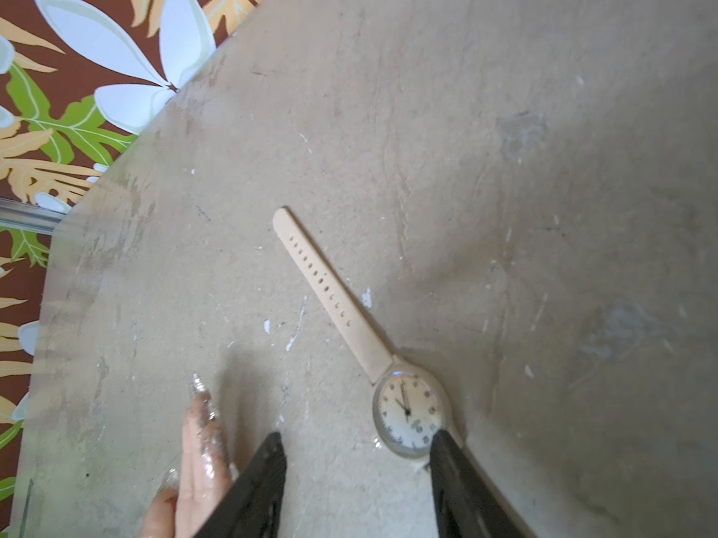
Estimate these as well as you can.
To be in line with the watch at pixel x=409, y=398, the fingertips should slide 2.2 cm right.
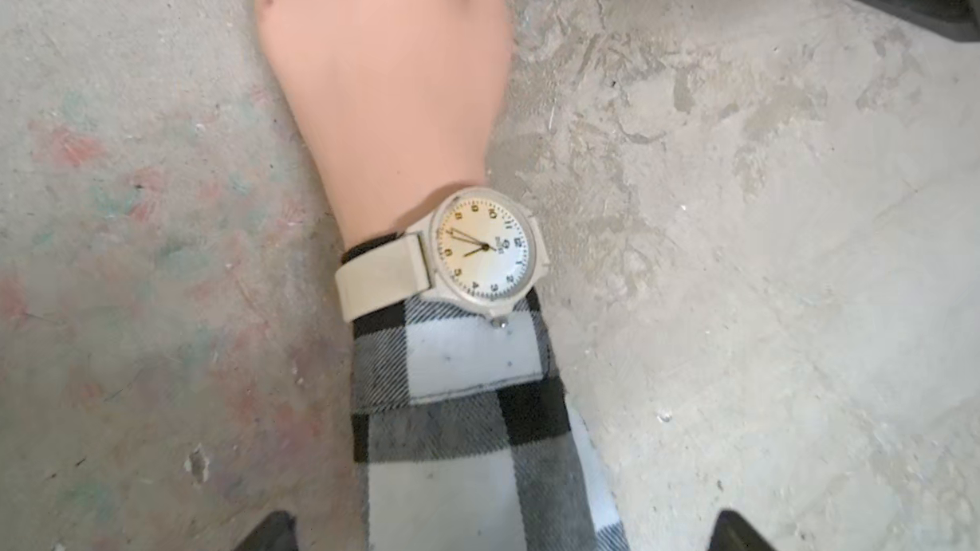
To be in line with the watch at pixel x=470, y=257, the fingertips should slide 1.0 cm left.
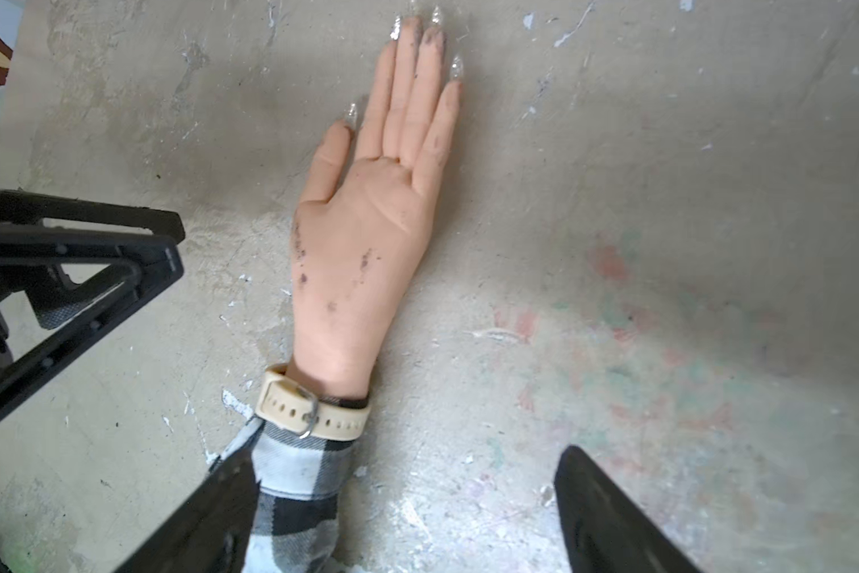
To be in line with the watch at pixel x=289, y=405, the fingertips should slide 5.4 cm left.
